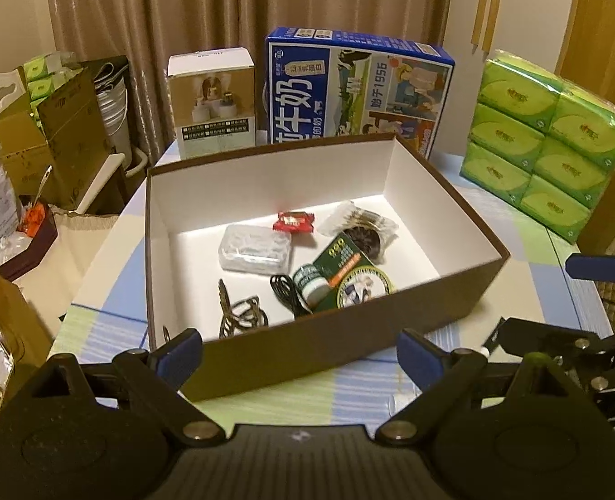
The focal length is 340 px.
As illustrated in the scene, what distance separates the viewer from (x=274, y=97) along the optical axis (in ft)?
1.587

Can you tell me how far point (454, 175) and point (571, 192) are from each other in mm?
232

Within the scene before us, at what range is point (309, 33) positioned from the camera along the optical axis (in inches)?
17.28

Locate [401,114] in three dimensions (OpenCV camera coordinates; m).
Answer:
(0.148, -0.212, 0.483)

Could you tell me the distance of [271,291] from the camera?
39.7 centimetres

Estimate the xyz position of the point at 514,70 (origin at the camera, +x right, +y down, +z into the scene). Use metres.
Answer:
(0.318, -0.274, 0.390)

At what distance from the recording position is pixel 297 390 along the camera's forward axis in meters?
0.320

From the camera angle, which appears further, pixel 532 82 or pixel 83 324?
pixel 532 82

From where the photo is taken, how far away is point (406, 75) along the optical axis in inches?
17.07

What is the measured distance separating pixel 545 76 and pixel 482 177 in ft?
0.756

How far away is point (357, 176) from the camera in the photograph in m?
0.484

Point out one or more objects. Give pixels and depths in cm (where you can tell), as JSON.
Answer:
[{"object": "small white bottle", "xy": [311, 283], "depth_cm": 35.9}, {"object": "clear plastic case", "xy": [257, 249]}, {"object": "small white product box", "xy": [214, 99], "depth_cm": 46.4}, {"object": "red packet", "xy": [293, 222], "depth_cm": 42.8}, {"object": "brown cardboard box", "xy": [307, 348], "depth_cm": 27.9}, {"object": "metal hair clip", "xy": [239, 319], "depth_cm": 36.1}]

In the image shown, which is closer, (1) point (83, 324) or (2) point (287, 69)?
(1) point (83, 324)

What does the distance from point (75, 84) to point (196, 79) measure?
839 mm

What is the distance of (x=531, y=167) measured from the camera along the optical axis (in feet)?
1.536

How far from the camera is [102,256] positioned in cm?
41.4

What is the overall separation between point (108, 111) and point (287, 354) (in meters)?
1.361
